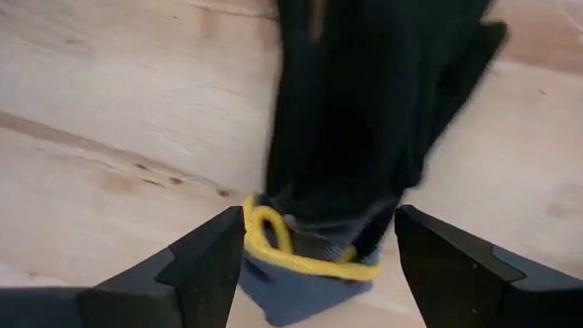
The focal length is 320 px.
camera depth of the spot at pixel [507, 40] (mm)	133
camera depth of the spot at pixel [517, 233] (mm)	151
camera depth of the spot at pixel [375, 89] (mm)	126
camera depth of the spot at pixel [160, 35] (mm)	155
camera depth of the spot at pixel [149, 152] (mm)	171
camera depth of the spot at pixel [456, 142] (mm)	146
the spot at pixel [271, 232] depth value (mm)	138
